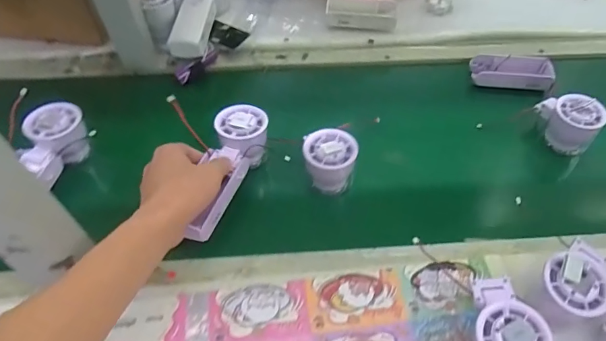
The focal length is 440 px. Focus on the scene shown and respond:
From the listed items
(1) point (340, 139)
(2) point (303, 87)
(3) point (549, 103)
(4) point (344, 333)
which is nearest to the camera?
(4) point (344, 333)

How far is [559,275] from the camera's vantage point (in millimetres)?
366

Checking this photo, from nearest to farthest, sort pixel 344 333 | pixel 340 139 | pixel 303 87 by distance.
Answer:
1. pixel 344 333
2. pixel 340 139
3. pixel 303 87

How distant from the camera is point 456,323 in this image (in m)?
0.394

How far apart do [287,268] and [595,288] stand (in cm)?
27.9

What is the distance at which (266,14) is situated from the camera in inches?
27.66

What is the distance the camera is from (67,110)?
0.530m

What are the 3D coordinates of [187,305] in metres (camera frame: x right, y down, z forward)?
(-0.106, 0.125, 0.411)

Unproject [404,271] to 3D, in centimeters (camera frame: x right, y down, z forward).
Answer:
(10.1, 10.0, 42.7)

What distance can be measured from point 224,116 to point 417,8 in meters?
0.372

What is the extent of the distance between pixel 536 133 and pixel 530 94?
7.4 cm

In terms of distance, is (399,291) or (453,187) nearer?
(399,291)

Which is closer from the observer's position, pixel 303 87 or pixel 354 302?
pixel 354 302

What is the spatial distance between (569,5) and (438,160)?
415 millimetres

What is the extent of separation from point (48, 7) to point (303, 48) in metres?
0.339

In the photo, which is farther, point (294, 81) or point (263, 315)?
point (294, 81)

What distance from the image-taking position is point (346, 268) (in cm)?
43.7

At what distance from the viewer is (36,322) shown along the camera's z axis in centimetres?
27.1

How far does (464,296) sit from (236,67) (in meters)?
0.432

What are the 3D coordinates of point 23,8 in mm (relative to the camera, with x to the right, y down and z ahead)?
(-356, -207, 608)

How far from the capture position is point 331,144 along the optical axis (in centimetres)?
48.6

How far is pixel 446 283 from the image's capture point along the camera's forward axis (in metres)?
0.418

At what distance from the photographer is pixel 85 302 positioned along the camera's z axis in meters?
0.297
